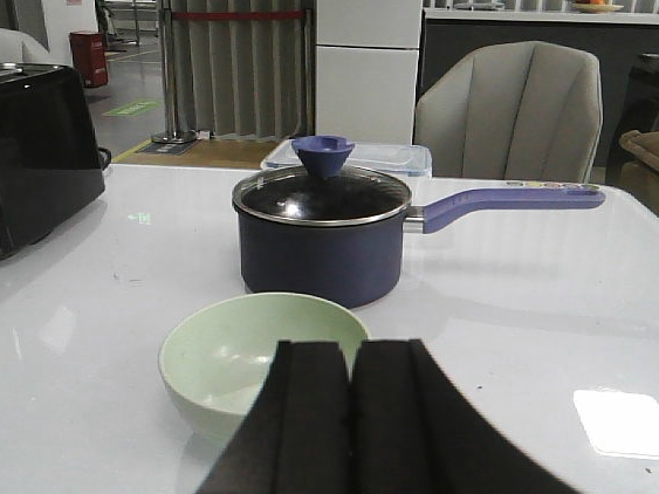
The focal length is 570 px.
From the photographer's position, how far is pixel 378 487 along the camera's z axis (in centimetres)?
8.0

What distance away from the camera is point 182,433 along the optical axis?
38.3 cm

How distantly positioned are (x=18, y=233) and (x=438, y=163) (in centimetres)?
123.6

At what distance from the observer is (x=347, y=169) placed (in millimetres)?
590

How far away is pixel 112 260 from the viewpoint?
0.619 meters

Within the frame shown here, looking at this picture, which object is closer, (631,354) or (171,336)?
(171,336)

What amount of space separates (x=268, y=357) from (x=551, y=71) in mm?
1355

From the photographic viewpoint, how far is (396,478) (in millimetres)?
81

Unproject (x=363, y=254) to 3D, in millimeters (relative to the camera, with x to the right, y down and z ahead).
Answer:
(30, 7, 509)

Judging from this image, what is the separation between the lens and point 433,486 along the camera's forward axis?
3.12 inches

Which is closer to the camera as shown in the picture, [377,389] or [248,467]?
[248,467]

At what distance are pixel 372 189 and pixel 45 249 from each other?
0.367 metres

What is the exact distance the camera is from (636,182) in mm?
1639

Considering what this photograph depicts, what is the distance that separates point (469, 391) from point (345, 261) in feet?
0.493

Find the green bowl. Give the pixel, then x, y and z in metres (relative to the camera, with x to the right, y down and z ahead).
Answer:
[244, 358], at (-0.067, 0.087, 0.457)

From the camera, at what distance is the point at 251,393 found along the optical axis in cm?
42.0

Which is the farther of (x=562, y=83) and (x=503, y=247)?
(x=562, y=83)

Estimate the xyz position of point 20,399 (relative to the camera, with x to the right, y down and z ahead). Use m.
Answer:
(-0.215, 0.106, 0.413)
